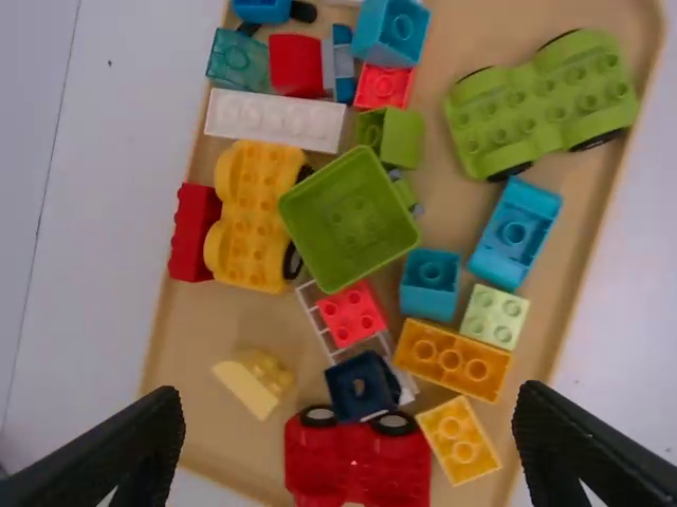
Input: Looking at the green wheeled block at pixel (542,102), how wide is it (centimeters)? Round it. Answer in a sentence.
Output: The breadth of the green wheeled block at pixel (542,102) is about 5 centimetres.
Input: How wide does the small yellow-orange brick at pixel (457,437) measure (centimeters)? Round it. Answer in a sentence.
Output: In reality, the small yellow-orange brick at pixel (457,437) is 3 centimetres wide.
Input: Set the gripper width for the green open-topped block at pixel (349,221): how wide is it (centimeters)? Round it. Answer in a sentence.
Output: The real width of the green open-topped block at pixel (349,221) is roughly 7 centimetres.
Input: Measure the small yellow-orange brick at pixel (457,437) for me, longest side. In centimeters, please. Round it. Answer in a sentence.
Output: The physical length of the small yellow-orange brick at pixel (457,437) comes to roughly 5 centimetres.
Input: I need the width of the orange brick at pixel (454,362). In centimeters, please. Round it. Answer in a sentence.
Output: To fit around the orange brick at pixel (454,362), the fingers should spread 3 centimetres.
Input: What length does the orange brick at pixel (454,362) have (centimeters)? Round it. Answer in a sentence.
Output: The maximum extent of the orange brick at pixel (454,362) is roughly 6 centimetres.
Input: How far away from the viewer does the tan tray sit (centimeters)? Round it. Answer in a sentence.
Output: The tan tray has a depth from the camera of 25 centimetres.
